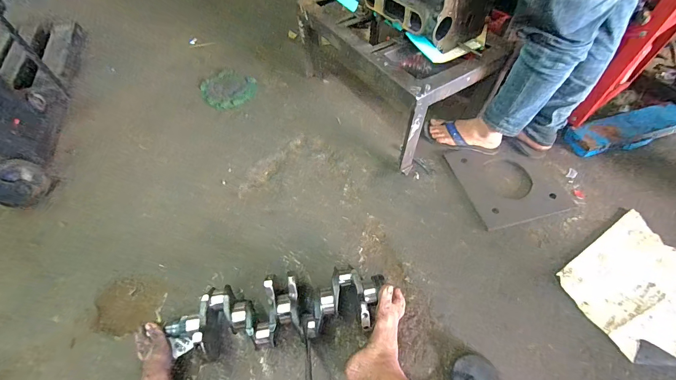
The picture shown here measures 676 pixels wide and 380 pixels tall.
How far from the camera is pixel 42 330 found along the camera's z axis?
2.659ft

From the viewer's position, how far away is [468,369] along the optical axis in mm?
726

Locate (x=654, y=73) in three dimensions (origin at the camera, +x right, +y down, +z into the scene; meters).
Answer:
(1.235, -0.455, 1.238)

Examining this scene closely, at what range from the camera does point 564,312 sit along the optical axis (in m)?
0.820

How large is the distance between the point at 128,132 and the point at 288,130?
1.955 ft

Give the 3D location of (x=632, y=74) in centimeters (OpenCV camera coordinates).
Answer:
(107.4, -42.1, 115.7)

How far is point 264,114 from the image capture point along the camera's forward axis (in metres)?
1.242

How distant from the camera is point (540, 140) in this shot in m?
1.032

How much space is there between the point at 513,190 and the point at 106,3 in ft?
7.444

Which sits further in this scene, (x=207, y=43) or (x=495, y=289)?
(x=207, y=43)

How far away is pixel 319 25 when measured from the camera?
3.419 ft

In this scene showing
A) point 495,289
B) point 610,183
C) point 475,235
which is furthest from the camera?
point 610,183

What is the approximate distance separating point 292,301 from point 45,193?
3.024 ft

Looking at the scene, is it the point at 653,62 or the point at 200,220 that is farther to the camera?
the point at 653,62

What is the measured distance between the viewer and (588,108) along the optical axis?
106.8 centimetres

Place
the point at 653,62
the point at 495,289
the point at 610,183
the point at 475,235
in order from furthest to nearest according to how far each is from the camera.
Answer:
the point at 653,62
the point at 610,183
the point at 475,235
the point at 495,289

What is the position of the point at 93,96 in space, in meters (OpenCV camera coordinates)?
(-0.962, -0.369, 1.246)

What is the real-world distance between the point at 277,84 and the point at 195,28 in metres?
0.695

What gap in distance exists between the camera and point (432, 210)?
990 millimetres

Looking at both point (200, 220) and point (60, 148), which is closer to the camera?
point (200, 220)

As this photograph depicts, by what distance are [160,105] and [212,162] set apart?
1.222ft

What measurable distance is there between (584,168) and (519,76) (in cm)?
50.4

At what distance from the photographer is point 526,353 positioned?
768 mm
